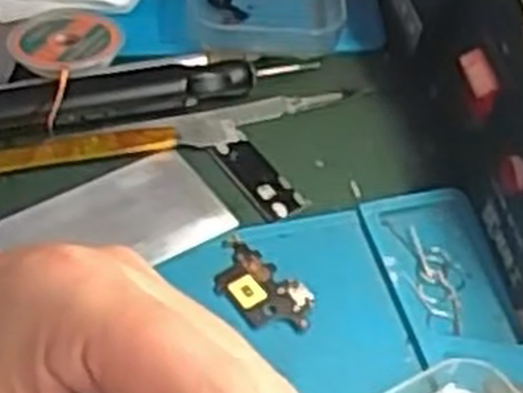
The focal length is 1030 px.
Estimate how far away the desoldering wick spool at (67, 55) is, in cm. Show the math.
Edges: (122, 33), (44, 122)
True span ≈ 4.7 cm
Span in the image = √((122 - 44)² + (122 - 33)²) = 118 px
Distance from the camera = focal length × true span / span in the image = 1030 × 4.7 / 118 = 41.0 cm
